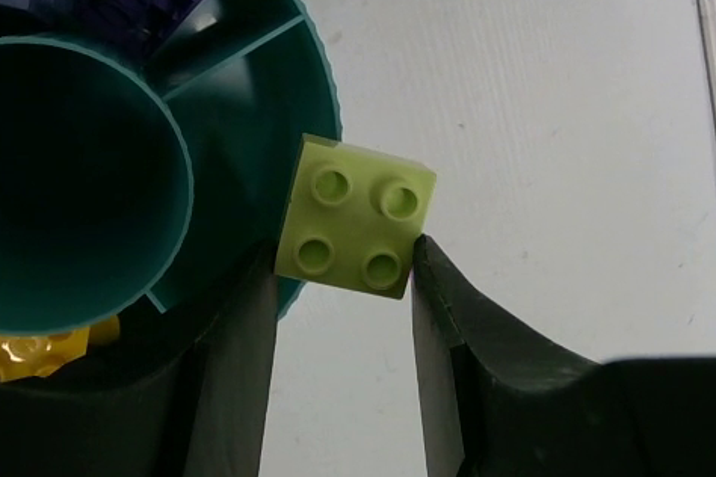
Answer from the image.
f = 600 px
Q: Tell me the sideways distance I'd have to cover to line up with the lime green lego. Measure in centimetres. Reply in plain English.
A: 0.3 cm right, more or less.
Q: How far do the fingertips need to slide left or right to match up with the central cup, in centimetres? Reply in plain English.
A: Roughly 9.9 cm left for the central cup.
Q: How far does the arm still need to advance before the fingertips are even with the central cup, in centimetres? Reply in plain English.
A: Estimated 3.9 cm.
